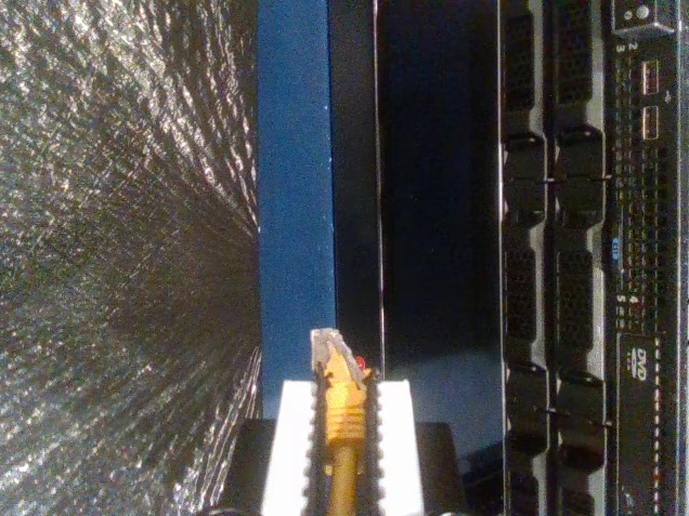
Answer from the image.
In this image, the depth of the spot at pixel 639,232 is roughly twenty-eight centimetres.
In this image, the depth of the spot at pixel 392,289 is roughly forty-two centimetres.
In this image, the depth of the spot at pixel 413,29 is roughly forty-one centimetres.
In this image, the depth of the spot at pixel 444,485 is roughly nineteen centimetres.
In this image, the depth of the spot at pixel 152,474 is roughly thirty-one centimetres.
In this image, the depth of the spot at pixel 420,141 is roughly forty-three centimetres.
Taking depth into account, the spot at pixel 413,29 and the spot at pixel 25,344 are twenty-nine centimetres apart.
The estimated depth of the spot at pixel 25,344 from the camera is twenty-seven centimetres.
